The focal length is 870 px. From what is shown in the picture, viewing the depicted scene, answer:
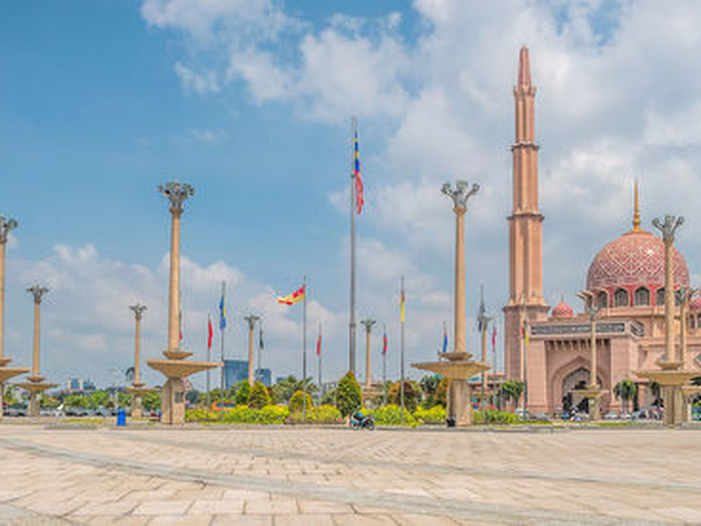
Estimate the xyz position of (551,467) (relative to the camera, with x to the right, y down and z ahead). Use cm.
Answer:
(365, 372, 1580)

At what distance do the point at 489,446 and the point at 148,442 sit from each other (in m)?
8.64

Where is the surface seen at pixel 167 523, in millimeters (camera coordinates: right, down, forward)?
(-1819, 2583, 8771)

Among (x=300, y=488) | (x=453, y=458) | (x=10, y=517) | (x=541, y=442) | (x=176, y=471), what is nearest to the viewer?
(x=10, y=517)

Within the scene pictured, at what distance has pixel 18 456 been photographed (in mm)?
16927

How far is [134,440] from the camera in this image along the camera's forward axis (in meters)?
22.8

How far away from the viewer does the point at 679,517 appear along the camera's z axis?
937 centimetres

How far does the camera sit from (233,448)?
20321mm

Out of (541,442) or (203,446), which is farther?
(541,442)

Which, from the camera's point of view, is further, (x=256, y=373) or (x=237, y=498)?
(x=256, y=373)

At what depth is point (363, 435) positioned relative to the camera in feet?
94.8

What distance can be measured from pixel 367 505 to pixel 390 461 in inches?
262

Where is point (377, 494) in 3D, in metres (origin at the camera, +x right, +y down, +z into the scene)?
(0.34, 2.89, 10.95)

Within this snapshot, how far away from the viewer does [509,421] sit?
4860 centimetres

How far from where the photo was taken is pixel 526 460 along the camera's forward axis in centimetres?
1769

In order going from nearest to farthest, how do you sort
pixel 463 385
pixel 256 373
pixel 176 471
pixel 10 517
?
pixel 10 517 → pixel 176 471 → pixel 463 385 → pixel 256 373

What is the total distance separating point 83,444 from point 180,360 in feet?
51.1

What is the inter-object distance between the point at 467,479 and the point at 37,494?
6.05 metres

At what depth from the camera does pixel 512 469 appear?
1514cm

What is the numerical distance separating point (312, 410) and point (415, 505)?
3811cm

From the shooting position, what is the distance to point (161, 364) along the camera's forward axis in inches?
1383

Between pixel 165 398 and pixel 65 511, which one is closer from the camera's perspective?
pixel 65 511

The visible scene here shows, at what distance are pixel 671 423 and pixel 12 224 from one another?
36256mm
